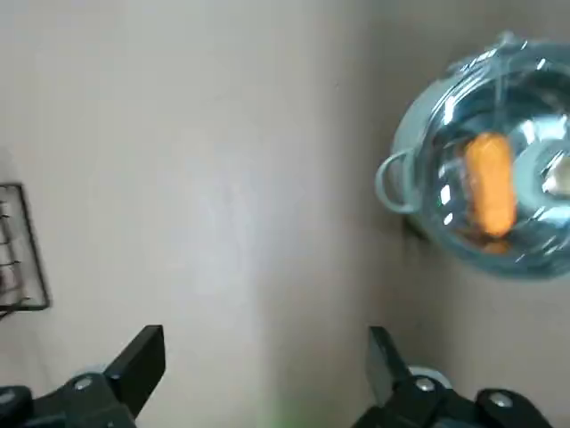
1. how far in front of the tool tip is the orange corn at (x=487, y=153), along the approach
24.0 centimeters from the fingertips.
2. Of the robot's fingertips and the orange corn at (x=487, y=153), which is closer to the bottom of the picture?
The robot's fingertips are nearer the bottom of the picture than the orange corn at (x=487, y=153).
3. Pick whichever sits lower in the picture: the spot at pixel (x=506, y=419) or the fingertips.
In the picture, the spot at pixel (x=506, y=419) appears lower than the fingertips.
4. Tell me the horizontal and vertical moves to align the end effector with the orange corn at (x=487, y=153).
Shift it 22.6 centimeters right and 9.3 centimeters up.
